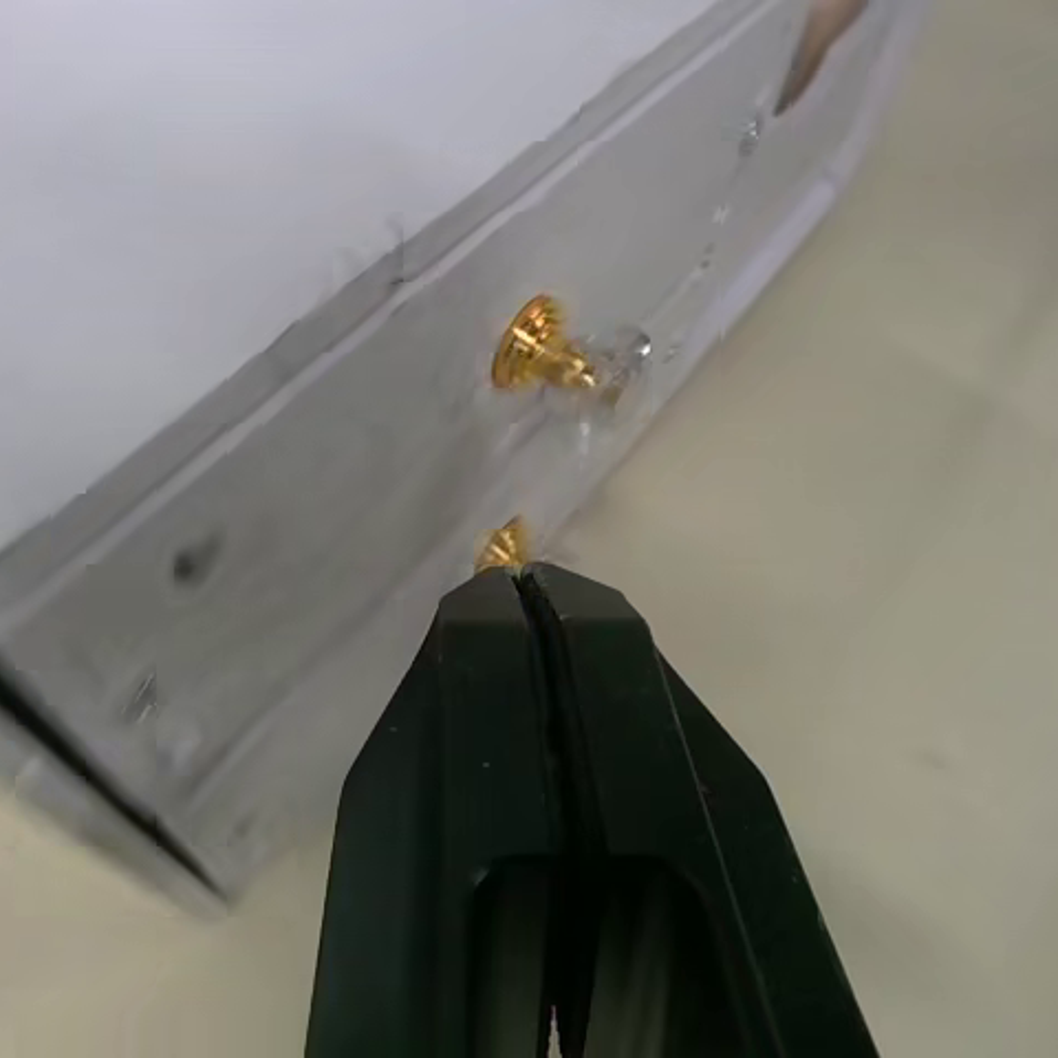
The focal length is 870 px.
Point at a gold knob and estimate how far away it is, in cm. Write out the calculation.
Location: (538, 353)
Endpoints: (544, 381), (546, 295)
Size in pixels = sqrt((546 - 544)**2 + (381 - 295)**2) = 86 px
Physical size ~ 1.1 cm
Depth = focal length * physical size / size in pixels = 870 * 1.1 / 86 = 11.1 cm
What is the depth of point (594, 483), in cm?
20.8
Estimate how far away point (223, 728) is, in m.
0.103
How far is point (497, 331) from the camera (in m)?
0.104
